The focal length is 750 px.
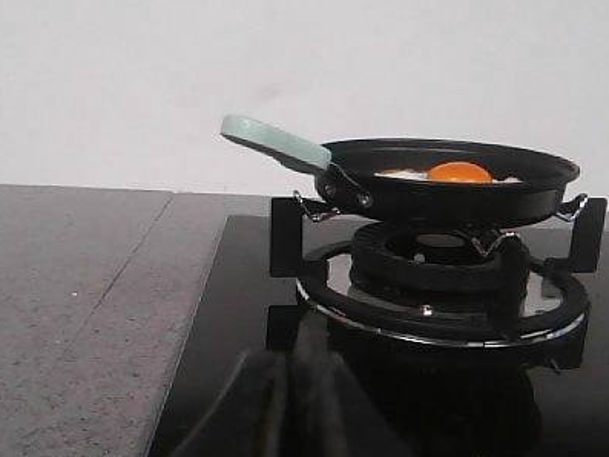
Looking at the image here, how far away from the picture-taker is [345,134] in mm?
729

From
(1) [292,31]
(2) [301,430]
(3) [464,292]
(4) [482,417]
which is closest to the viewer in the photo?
(2) [301,430]

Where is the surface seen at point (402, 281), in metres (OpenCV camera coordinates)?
(0.056, 0.030, 0.431)

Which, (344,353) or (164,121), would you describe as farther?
(164,121)

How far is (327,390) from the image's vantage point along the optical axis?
10.6cm

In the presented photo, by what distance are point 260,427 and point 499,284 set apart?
35.5 centimetres

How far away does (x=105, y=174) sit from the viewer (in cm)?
73.8

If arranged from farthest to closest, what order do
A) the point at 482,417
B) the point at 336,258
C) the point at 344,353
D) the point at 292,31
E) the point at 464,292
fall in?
the point at 292,31 > the point at 336,258 > the point at 464,292 > the point at 344,353 > the point at 482,417

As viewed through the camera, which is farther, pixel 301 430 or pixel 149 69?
pixel 149 69

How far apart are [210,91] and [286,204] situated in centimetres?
30.7

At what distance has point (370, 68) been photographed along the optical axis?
0.71 m

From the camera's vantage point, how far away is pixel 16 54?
2.313ft

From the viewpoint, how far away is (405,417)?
0.33 meters

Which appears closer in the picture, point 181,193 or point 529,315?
point 529,315

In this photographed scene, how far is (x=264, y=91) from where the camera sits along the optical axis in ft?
2.35

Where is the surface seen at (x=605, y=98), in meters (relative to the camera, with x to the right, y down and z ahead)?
(0.285, -0.123, 0.722)

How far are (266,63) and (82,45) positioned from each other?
17.2cm

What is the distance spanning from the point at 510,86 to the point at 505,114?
1.03 inches

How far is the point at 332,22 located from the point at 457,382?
0.43 meters

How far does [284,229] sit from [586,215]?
194 millimetres

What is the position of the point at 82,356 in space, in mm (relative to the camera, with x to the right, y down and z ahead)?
(-113, 65, 382)

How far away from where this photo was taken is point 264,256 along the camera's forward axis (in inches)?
21.52

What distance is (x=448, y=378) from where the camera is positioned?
1.214 feet
